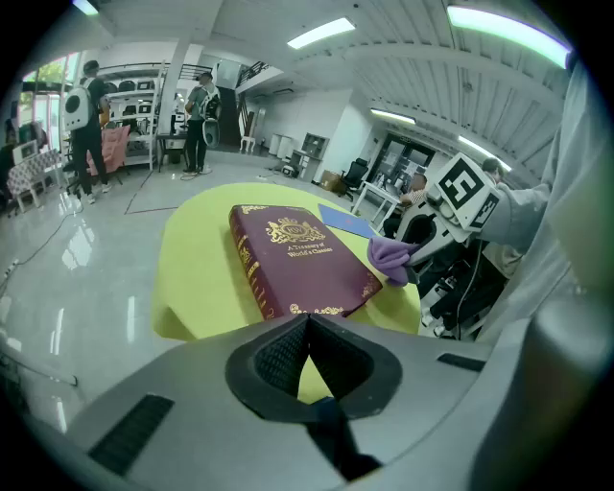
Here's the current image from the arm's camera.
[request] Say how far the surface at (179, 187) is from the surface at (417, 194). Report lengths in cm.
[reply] Estimated: 351.5 cm.
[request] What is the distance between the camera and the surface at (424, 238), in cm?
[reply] The surface at (424, 238) sits about 23.9 cm away.
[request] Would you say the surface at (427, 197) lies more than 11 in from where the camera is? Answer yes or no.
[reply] No.
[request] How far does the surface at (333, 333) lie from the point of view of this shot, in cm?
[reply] That's 7.9 cm.
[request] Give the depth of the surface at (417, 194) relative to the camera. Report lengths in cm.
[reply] About 169.0 cm.
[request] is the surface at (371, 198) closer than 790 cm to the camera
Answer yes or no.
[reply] Yes.
